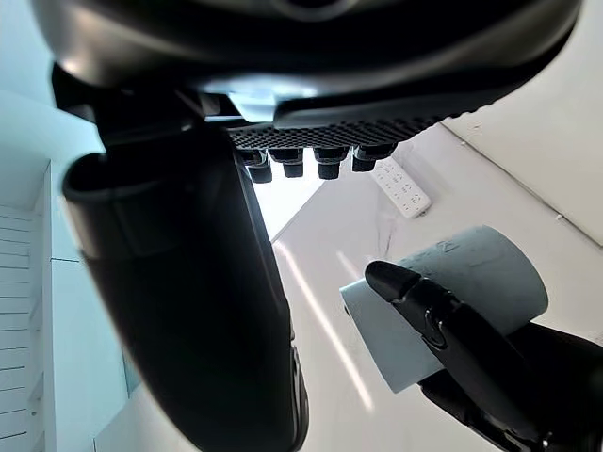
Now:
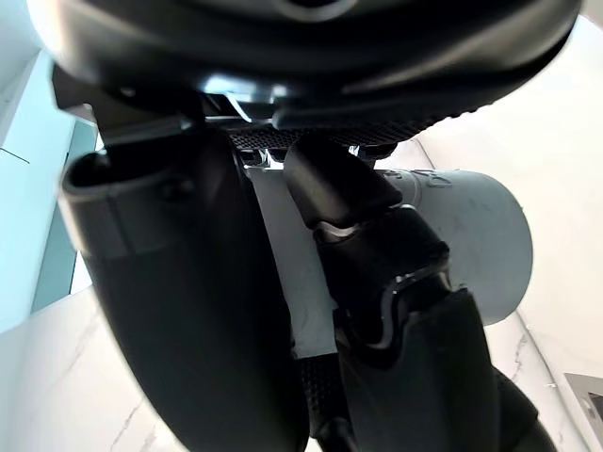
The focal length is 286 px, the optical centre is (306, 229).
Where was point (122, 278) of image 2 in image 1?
on the gripper
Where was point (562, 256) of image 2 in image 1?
out of view
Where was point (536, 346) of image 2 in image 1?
out of view
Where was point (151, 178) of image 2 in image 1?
on the gripper
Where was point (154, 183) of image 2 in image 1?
on the gripper
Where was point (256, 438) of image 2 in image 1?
on the gripper
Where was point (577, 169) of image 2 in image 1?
out of view
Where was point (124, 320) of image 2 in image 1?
on the gripper
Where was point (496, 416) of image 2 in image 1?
on the gripper
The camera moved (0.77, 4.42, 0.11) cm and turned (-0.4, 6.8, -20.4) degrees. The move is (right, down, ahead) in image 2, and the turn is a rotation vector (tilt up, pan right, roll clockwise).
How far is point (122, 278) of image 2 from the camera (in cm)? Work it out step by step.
Match in image 1: it moves with the camera, so can't triangulate
Depth by eye ≈ 4.7 cm
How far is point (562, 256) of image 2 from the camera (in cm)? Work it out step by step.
Match in image 1: out of view, so can't triangulate
Depth by eye ≈ 37.5 cm
